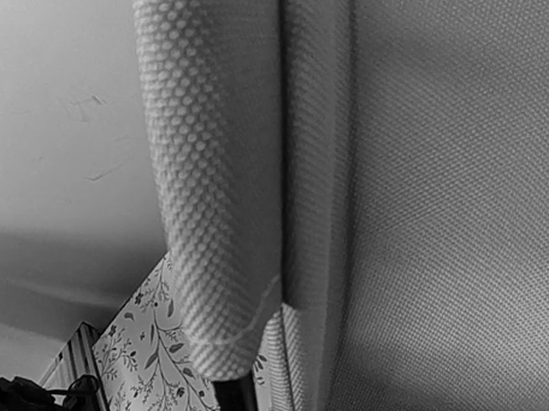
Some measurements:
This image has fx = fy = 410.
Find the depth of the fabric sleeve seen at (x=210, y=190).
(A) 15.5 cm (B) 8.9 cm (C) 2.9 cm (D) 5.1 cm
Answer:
(D) 5.1 cm
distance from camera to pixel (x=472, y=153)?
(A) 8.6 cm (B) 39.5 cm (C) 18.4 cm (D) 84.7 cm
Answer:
(A) 8.6 cm
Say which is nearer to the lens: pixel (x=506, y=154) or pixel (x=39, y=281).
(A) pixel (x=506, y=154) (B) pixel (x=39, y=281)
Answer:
(A) pixel (x=506, y=154)
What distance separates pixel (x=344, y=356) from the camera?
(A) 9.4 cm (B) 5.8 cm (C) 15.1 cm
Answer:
(A) 9.4 cm
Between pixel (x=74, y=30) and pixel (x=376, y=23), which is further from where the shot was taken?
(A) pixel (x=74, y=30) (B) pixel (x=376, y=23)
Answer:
(A) pixel (x=74, y=30)
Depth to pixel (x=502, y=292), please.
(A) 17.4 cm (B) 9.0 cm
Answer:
(B) 9.0 cm
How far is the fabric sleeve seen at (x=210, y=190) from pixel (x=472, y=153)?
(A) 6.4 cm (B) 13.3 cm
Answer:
(A) 6.4 cm
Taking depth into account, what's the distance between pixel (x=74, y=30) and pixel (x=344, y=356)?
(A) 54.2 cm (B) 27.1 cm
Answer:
(A) 54.2 cm
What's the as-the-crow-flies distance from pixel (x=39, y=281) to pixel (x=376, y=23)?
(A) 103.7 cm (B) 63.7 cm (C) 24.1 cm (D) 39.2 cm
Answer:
(B) 63.7 cm
